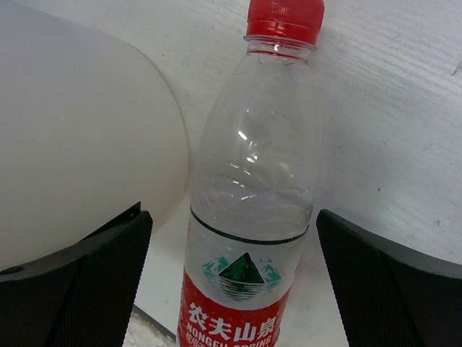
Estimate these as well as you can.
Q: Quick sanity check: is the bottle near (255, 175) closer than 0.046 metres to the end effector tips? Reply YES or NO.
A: YES
